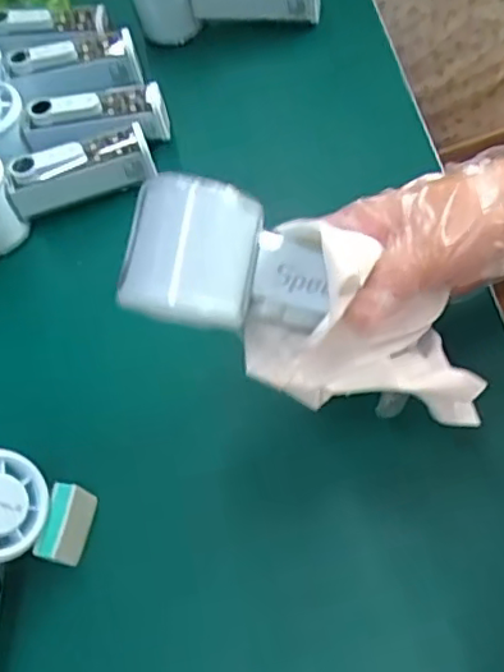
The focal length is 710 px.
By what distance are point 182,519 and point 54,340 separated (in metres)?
0.21

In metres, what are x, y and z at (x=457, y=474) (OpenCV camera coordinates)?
(0.119, 0.080, 0.398)

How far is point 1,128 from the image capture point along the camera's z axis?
520 mm

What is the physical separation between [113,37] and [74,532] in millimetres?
376

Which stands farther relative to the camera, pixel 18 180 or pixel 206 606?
pixel 18 180

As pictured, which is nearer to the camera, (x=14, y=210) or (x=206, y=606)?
(x=206, y=606)

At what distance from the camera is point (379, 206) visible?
35.4 cm

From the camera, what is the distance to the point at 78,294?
57.7cm

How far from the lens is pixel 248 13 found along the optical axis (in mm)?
581

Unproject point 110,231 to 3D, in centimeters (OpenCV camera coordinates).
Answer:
(-10.4, -7.8, 55.4)

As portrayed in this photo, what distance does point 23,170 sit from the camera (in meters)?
0.52

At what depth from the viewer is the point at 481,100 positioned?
3.038ft

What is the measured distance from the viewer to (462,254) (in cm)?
33.6

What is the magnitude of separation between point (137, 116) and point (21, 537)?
302mm

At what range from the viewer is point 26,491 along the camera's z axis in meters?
0.39

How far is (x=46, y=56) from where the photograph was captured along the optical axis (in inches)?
22.06

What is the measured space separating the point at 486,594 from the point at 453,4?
67.0 cm

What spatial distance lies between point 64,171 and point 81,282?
0.10 metres

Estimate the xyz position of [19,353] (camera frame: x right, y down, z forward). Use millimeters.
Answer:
(-180, 15, 583)

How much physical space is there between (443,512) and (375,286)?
0.489 ft
